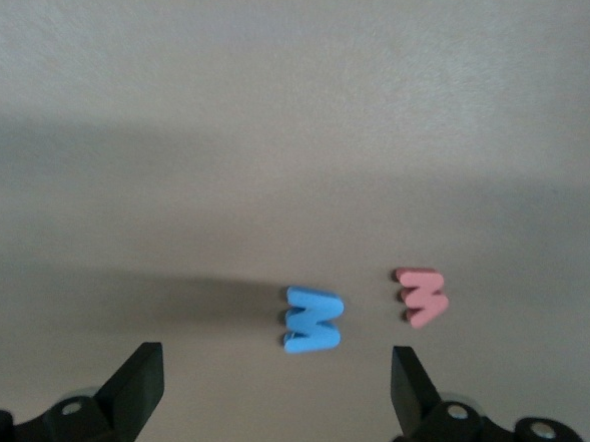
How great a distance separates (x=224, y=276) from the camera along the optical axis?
0.699 feet

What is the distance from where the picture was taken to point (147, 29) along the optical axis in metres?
0.179

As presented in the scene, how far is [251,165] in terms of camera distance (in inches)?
7.81

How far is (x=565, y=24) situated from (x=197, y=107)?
18.8 cm

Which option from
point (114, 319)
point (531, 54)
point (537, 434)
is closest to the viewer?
point (537, 434)

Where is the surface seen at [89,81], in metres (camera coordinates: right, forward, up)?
(-0.097, 0.183, 0.066)

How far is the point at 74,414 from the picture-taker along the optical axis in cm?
10.3

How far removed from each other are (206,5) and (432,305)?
19.2cm

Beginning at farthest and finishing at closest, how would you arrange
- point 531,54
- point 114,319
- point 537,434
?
1. point 114,319
2. point 531,54
3. point 537,434

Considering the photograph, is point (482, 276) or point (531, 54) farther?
point (482, 276)

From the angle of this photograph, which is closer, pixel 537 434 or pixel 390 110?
pixel 537 434

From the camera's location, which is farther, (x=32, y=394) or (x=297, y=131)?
(x=32, y=394)

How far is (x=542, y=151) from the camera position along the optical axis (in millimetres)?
206

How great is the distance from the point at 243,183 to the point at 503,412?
0.223 meters

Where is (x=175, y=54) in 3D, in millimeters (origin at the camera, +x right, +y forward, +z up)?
(-56, 182, 78)

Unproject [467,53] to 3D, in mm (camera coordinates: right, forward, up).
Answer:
(86, 191, 84)

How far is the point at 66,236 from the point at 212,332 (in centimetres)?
9.2

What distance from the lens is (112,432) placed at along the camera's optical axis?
0.089 m

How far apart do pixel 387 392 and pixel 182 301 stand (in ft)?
0.447

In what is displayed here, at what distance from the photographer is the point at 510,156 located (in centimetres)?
20.6

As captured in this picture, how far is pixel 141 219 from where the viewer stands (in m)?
0.202

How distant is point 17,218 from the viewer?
198 mm

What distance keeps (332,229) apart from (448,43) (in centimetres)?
11.0
